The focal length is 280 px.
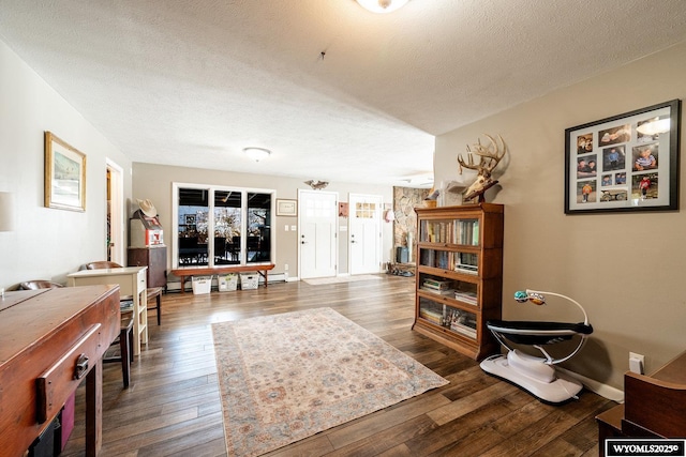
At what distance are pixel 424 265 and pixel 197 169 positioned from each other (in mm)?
4392

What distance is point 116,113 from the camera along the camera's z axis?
2.67 metres

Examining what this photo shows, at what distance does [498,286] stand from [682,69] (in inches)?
71.9

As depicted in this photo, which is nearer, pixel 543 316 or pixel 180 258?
pixel 543 316

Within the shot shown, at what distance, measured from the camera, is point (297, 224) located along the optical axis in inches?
238

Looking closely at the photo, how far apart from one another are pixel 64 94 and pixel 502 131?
3785 mm

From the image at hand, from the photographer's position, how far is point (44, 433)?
1204 millimetres

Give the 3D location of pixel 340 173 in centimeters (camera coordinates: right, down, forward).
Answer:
(-5, -111, 563)

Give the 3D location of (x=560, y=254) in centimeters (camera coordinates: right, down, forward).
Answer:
(170, 20, 217)

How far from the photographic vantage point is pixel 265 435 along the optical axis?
5.06ft

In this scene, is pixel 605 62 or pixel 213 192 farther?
pixel 213 192

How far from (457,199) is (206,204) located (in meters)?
4.49

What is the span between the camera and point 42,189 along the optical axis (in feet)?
6.63

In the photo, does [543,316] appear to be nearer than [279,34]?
No

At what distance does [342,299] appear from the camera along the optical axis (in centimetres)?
448

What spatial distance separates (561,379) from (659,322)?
0.71 meters

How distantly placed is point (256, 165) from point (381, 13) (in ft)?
12.6

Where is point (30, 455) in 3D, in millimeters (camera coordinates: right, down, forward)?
(-1266, 921, 1122)

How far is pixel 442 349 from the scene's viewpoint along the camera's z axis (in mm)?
2672

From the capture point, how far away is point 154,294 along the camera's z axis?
3039mm

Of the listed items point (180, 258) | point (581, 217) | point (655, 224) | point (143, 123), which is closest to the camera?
point (655, 224)

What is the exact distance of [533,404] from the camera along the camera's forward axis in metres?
1.85

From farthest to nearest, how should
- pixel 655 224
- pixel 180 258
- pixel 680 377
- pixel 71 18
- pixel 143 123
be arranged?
pixel 180 258 > pixel 143 123 > pixel 655 224 > pixel 71 18 > pixel 680 377
